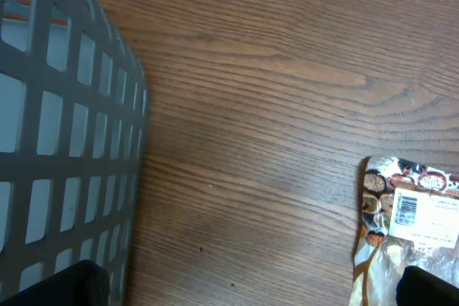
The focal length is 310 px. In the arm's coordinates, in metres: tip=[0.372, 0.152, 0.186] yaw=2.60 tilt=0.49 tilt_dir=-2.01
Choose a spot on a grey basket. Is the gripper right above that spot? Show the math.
Grey basket: at (47, 99)
Going straight down, the gripper lands at: (259, 212)
Offset right in the picture ≈ -0.092 m
Offset up in the picture ≈ 0.065 m
Picture right, in the arm's axes = (cos(yaw), sin(yaw)) = (cos(2.60), sin(2.60)) = (-0.857, 0.516)
Picture up, in the arm's axes = (-sin(yaw), cos(yaw)) = (-0.516, -0.857)
Move = offset right · picture right + offset up · picture up = -0.092 · (-0.857, 0.516) + 0.065 · (-0.516, -0.857) = (0.045, -0.103) m
New position = tip + move = (0.372, 0.152) + (0.045, -0.103) = (0.417, 0.049) m
Length of the move = √(0.045² + (-0.103)²) = 0.112 m
Lined up (within 0.02 m)? 0.112 ≥ 0.02, so no
